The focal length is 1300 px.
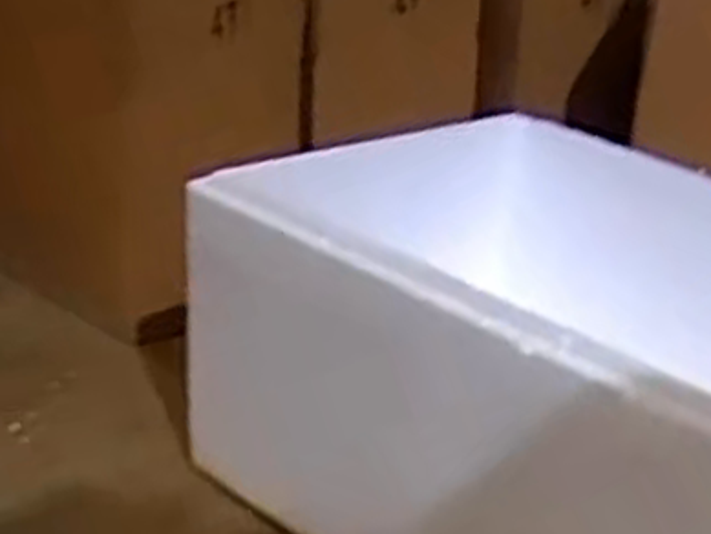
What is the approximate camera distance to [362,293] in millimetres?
769

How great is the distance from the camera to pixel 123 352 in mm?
1162

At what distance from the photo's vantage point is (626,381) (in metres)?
0.664

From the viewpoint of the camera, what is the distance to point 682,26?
4.244ft

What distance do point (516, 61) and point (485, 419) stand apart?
63.2 cm

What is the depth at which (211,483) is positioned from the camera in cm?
95.2

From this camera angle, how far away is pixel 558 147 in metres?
1.045

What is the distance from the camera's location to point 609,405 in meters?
0.653

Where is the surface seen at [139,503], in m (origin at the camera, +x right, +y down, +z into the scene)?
(-0.154, 0.170, 0.939)

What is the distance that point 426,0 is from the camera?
1.344 metres

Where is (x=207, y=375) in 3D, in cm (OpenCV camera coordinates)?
(-9.3, 6.9, 83.2)

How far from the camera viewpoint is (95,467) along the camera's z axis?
1000 mm

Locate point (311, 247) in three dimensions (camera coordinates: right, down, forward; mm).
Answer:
(-27, -12, 834)
